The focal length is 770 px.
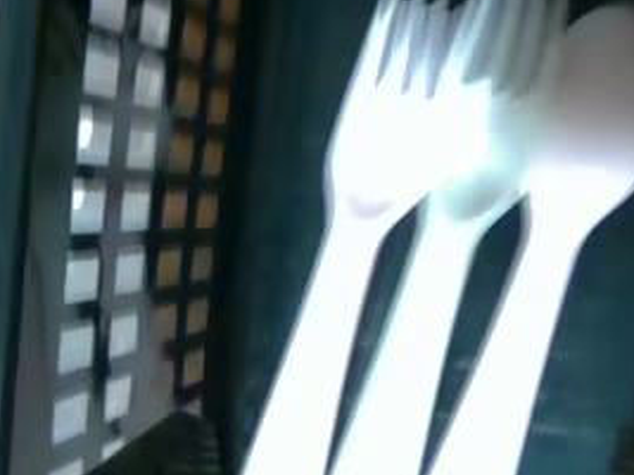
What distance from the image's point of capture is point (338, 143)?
183mm

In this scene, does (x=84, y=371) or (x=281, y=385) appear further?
(x=281, y=385)

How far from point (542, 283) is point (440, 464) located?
0.158ft

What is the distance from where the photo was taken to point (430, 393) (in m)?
0.18

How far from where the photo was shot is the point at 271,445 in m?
0.20

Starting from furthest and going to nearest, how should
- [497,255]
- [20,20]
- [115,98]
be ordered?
[497,255] → [115,98] → [20,20]

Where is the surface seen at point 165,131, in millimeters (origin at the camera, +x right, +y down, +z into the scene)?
(-31, -22, 164)

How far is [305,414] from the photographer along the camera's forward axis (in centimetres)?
19.5

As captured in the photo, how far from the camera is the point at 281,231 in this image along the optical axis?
0.20 metres

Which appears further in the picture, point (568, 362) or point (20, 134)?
point (568, 362)

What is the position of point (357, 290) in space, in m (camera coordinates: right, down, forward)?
(0.011, 0.013, 0.188)

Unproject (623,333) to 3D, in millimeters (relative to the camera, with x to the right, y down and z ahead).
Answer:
(72, 23, 176)

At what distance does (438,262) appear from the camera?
17.9 cm

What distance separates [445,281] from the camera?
179 millimetres

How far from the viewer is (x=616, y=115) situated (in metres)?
0.17

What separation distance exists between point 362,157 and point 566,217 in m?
0.05

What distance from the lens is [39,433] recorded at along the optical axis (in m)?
0.14

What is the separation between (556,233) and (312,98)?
69mm

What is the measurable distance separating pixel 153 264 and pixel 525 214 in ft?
0.27

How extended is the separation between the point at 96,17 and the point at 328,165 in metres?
0.07

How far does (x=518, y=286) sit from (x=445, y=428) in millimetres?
38

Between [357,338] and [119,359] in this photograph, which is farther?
[357,338]

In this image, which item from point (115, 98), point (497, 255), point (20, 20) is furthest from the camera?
point (497, 255)
